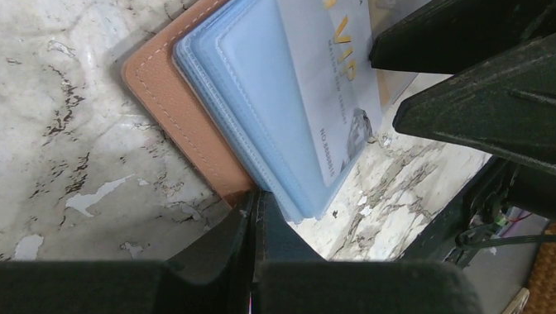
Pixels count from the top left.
How far does the holder at pixel (x=176, y=109) lie from the point of view of this shot? No need to be exact. 0.11 metres
How far does pixel (x=66, y=184) lie from the point of view of this shot? No need to be exact. 0.10 metres
How far does pixel (x=418, y=23) lie from the point of view of this shot? No need to be exact. 0.15 metres
How far does pixel (x=498, y=21) lie from the point of view of this shot? No need to be exact. 0.15 metres
How far does pixel (x=211, y=169) lie from the point of view of this shot? No need to be exact. 0.13 metres
